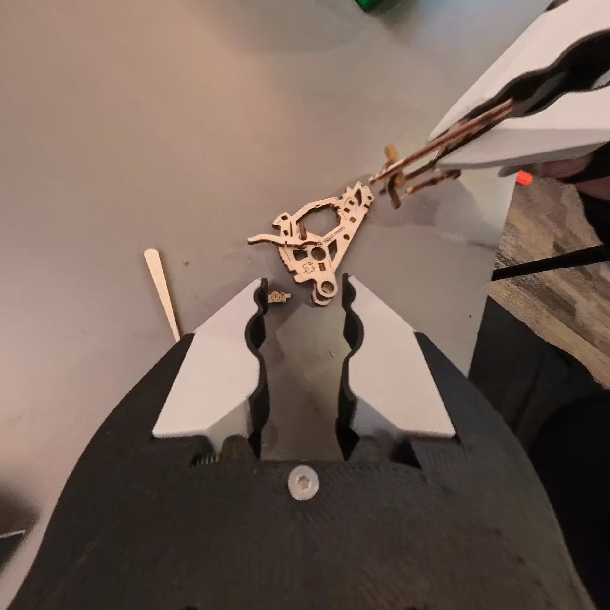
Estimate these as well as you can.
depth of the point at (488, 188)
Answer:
9.7 inches
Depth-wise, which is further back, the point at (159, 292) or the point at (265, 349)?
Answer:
The point at (265, 349)
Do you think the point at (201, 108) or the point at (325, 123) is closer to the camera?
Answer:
The point at (201, 108)
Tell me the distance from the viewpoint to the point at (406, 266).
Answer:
7.9 inches
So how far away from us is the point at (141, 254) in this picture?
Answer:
5.4 inches
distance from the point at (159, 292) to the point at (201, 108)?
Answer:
4.6 inches
